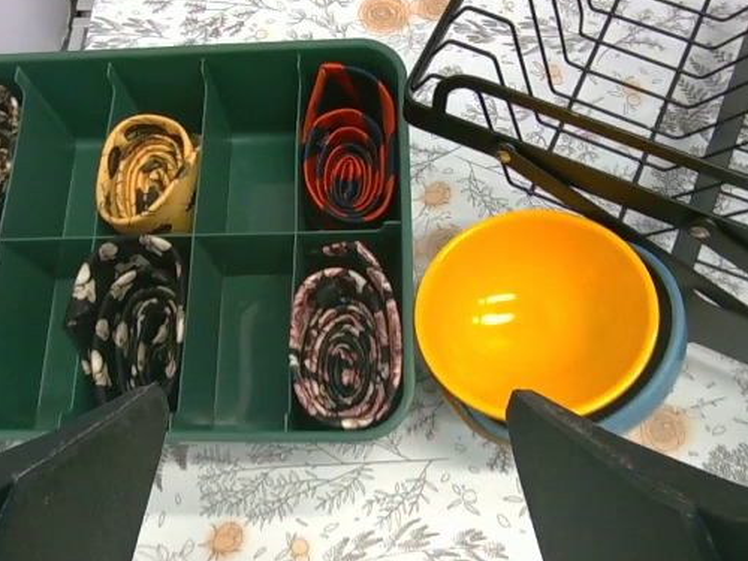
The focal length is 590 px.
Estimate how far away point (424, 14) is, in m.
0.451
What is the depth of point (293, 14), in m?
0.459
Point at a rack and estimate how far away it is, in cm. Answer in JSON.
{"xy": [647, 99], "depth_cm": 41.9}
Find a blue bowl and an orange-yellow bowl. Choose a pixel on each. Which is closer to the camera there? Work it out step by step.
Blue bowl: pixel (650, 392), depth: about 25.4 cm
Orange-yellow bowl: pixel (534, 301), depth: about 30.8 cm
Compare the depths: 25.4 < 30.8
Closer to the camera: blue bowl
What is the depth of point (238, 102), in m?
0.393
